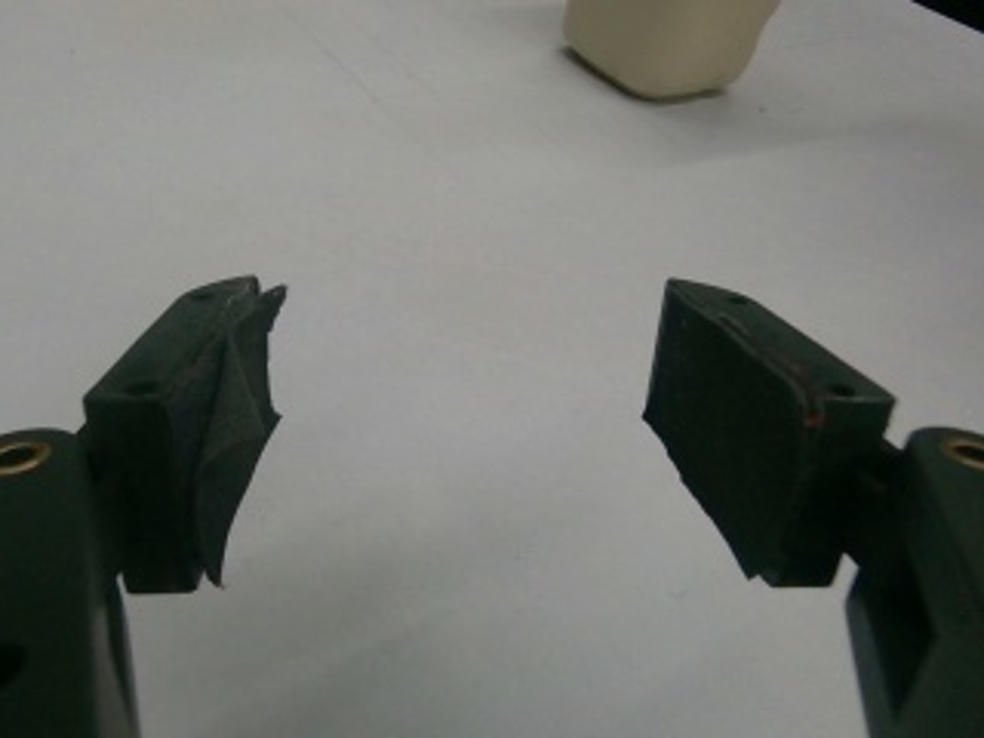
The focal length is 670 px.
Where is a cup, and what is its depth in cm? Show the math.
Pixel: (665, 44)
Endpoints: (570, 50), (754, 50)
Apparent size = 754 - 570 = 184 px
True size ~ 9.1 cm
Distance = focal length * true size / apparent size = 670 * 9.1 / 184 = 33.1 cm
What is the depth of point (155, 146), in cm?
24.2
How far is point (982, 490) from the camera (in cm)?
6.6
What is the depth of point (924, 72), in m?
0.430
